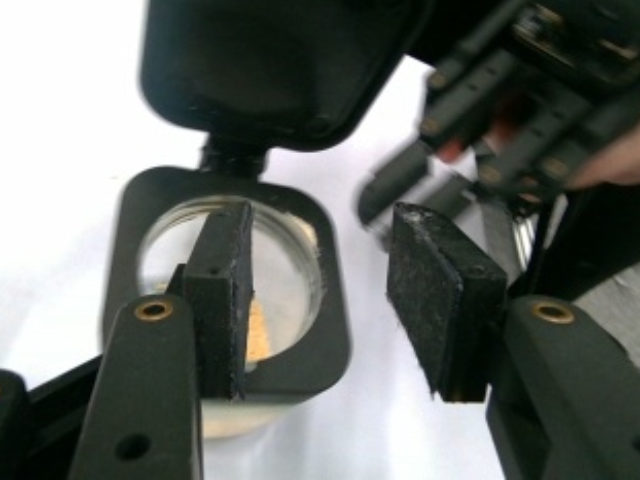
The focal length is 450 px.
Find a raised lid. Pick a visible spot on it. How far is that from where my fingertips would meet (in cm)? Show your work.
Where the fingertips would meet: pixel (317, 240), depth: about 11.2 cm
Raised lid: pixel (274, 56), depth: about 13.0 cm
Ahead = object depth - fingertip depth = 13.0 - 11.2 = 1.8 cm
Right of the fingertips: about -1.1 cm
Down from the fingertips: about -5.3 cm
Distance = sqrt(ahead^2 + right^2 + down^2) = sqrt(1.8^2 + (-1.1)^2 + (-5.3)^2) = 5.7 cm
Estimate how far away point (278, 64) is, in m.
0.132
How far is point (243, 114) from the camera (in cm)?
14.8
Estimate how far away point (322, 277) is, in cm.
14.8
